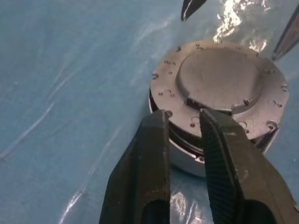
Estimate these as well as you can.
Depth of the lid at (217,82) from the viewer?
roughly 17.0 centimeters
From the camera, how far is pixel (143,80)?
roughly 23.3 centimeters
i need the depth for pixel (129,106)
roughly 21.6 centimeters
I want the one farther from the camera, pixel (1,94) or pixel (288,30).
pixel (1,94)
